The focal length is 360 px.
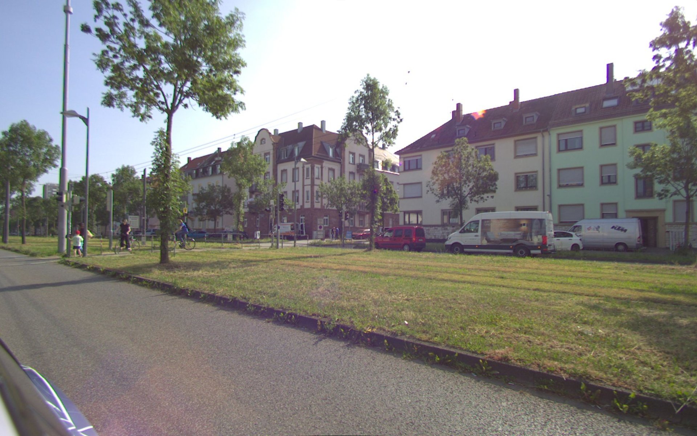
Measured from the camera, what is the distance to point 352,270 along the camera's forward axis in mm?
11188

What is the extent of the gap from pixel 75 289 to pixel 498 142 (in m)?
35.7

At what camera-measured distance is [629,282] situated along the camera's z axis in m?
8.65

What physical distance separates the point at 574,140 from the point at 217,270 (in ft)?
124

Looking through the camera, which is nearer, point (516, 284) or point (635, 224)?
point (516, 284)

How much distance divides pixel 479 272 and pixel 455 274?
98cm

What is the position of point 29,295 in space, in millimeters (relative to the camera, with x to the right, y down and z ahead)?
(-6883, 1691, 7951)

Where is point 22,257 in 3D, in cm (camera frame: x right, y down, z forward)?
(-1717, 212, 1938)

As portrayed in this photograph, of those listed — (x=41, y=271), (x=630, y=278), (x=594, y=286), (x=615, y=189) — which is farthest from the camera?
(x=615, y=189)

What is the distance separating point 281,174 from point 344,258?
43527 millimetres

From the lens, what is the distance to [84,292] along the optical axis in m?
8.32

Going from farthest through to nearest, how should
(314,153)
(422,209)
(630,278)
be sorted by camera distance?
(314,153)
(422,209)
(630,278)

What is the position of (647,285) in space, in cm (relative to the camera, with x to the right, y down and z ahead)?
(678, 148, 806)

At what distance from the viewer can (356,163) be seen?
6069cm

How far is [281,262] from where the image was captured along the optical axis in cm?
1430

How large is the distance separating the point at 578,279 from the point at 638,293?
2075mm

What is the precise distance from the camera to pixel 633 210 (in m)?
28.6

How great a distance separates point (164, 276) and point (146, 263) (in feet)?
15.3

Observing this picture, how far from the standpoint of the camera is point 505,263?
13281 millimetres

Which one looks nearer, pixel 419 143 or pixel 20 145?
pixel 20 145

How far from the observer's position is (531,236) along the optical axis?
1919cm

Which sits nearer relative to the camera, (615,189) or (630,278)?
(630,278)

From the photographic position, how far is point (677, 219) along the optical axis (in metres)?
27.1
